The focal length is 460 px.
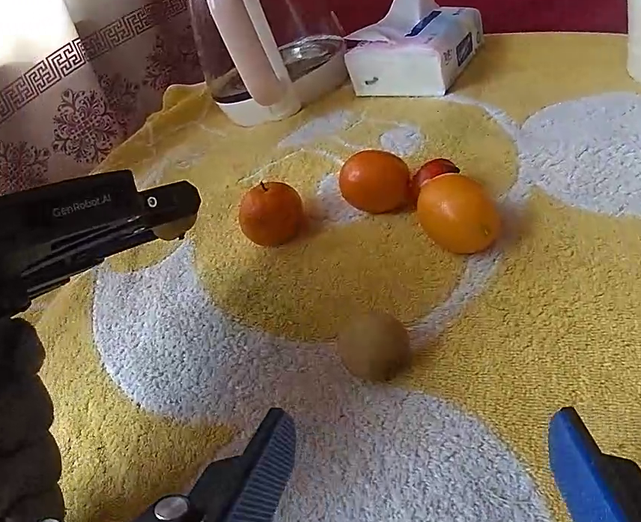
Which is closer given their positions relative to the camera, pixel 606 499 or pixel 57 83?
pixel 606 499

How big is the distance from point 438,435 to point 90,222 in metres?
0.147

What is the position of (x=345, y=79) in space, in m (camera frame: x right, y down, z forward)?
(0.020, -0.191, 0.462)

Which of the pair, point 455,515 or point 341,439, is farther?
point 341,439

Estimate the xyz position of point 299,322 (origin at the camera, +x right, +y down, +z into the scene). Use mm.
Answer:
(-11, 30, 229)

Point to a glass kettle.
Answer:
(262,31)

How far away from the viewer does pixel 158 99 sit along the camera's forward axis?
83.8 cm

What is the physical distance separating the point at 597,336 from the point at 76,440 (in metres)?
0.271

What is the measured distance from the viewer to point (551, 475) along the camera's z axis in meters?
0.130

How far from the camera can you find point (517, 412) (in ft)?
0.500

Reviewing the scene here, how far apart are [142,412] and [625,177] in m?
0.299

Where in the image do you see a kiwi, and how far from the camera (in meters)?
(374, 346), 0.178 meters

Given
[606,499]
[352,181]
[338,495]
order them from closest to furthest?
[606,499] → [338,495] → [352,181]

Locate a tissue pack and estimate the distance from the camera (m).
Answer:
(412,52), 0.354 m

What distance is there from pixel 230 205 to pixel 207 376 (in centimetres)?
15.0

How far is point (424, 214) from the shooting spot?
22.3 cm

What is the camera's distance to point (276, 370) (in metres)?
0.211

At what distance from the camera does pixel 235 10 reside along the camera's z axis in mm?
326

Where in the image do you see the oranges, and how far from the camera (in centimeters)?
[458, 212], 20.8 centimeters

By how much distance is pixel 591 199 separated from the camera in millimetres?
218

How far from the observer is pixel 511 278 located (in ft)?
0.656
